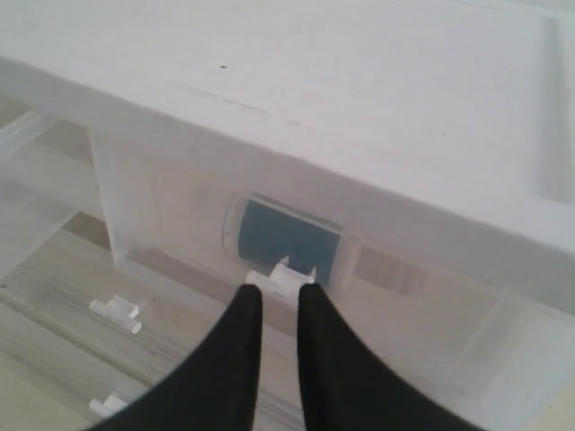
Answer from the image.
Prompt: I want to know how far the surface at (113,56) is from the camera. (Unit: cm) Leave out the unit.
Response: 17.7

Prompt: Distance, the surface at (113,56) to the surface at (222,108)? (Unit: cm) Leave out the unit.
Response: 6.5

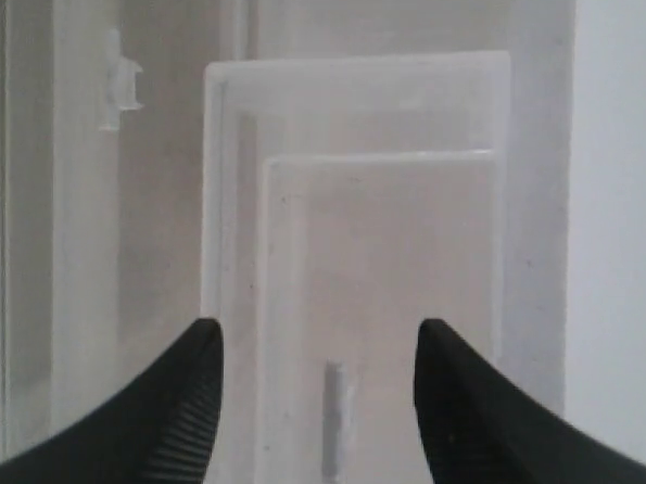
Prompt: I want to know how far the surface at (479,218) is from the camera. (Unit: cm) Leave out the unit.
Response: 14.7

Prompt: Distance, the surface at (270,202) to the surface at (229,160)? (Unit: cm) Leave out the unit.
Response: 1.9

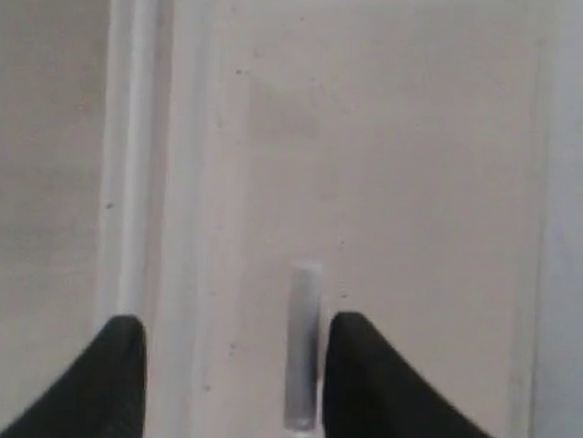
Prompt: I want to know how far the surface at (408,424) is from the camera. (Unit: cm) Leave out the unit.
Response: 8.6

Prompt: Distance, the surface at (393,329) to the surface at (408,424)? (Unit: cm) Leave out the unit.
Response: 4.8

